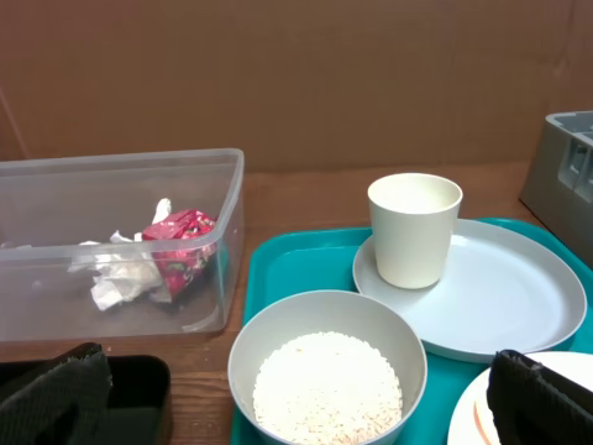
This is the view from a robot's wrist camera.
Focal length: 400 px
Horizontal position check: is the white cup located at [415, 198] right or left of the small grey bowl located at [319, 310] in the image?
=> Right
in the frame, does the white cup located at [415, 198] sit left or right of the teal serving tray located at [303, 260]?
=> Right
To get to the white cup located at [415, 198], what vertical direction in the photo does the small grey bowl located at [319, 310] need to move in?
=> Up
